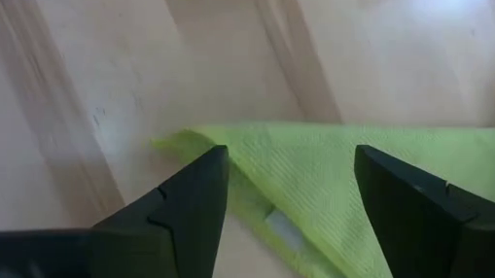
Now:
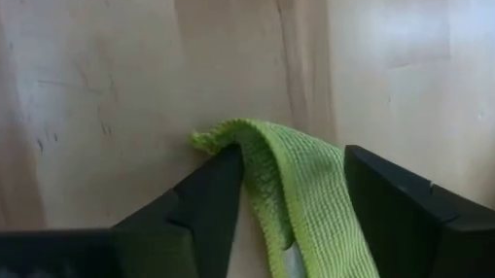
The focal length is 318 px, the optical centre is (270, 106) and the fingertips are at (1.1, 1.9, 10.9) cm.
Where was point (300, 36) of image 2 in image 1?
[272, 5]
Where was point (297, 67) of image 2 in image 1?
[274, 27]
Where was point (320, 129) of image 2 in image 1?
[314, 88]
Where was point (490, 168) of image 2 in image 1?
out of view
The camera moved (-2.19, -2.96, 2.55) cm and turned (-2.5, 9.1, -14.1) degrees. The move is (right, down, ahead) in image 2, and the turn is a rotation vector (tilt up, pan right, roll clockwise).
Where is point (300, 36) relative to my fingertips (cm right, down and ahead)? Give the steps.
In image 1: (272, 5)
Lens distortion: small
Without the rotation = (272, 5) rotated by (2.5, -9.1, 14.1) degrees = (248, -14)
Parallax in x = 248 - 300 = -52 px
Pixels from centre = 248 - 270 = -22 px
Depth = (focal length · move right - pixels from centre · move ahead) / parallax = (318 · (-2.19) - (-22) · 2.55) / (-52) = (-696.42 - (-56.1)) / (-52) = -640.32 / (-52) = 12.3 cm
Right of the camera = (x - centre x) · depth / focal length = (300 - 270) · 12.3 / 318 = 1.2 cm
Down from the camera = (y - centre y) · depth / focal length = (36 - 106) · 12.3 / 318 = -2.7 cm
Offset = (right, down, depth) - fingertips = (1.2, -2.7, 12.3) - (1.1, 1.9, 10.9) = (0.1, -4.6, 1.4) cm
Between the fingers? no
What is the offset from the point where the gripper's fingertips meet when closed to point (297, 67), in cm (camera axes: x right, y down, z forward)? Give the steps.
In image 1: (274, 27)
Lens distortion: small
Without the rotation = (274, 27) rotated by (2.5, -9.1, 14.1) degrees = (245, 9)
Parallax in y = 9 - 67 = -58 px
Pixels from centre = 9 - 106 = -97 px
Depth = (focal length · move down - pixels from centre · move ahead) / parallax = (318 · (-2.96) - (-97) · 2.55) / (-58) = (-941.28 - (-247.35)) / (-58) = -693.93 / (-58) = 12.0 cm
Right of the camera = (x - centre x) · depth / focal length = (297 - 270) · 12.0 / 318 = 1.0 cm
Down from the camera = (y - centre y) · depth / focal length = (67 - 106) · 12.0 / 318 = -1.5 cm
Offset = (right, down, depth) - fingertips = (1.0, -1.5, 12.0) - (1.1, 1.9, 10.9) = (-0.1, -3.4, 1.1) cm
Between the fingers? no
